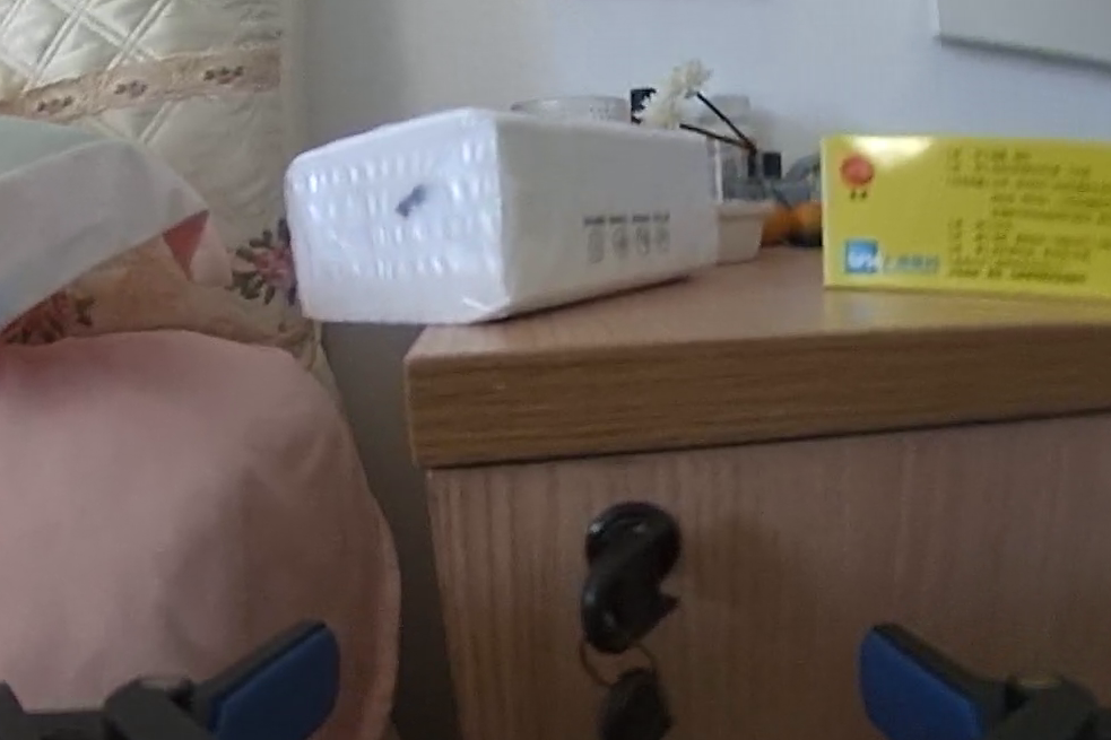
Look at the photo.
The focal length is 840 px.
**If this image were a map with north pointing up, which of the white tissue pack or the black key seen at (630, 572) would lie further north?**
The white tissue pack

**Sorting by position in the frame with the lowest in the image listed first, which of the black key seen at (630, 572) or the white tissue pack comes first?**
The black key

**Hit the yellow box seen at (1051, 222) from its left side, as seen in the image: would it move toward the picture's middle?**
No

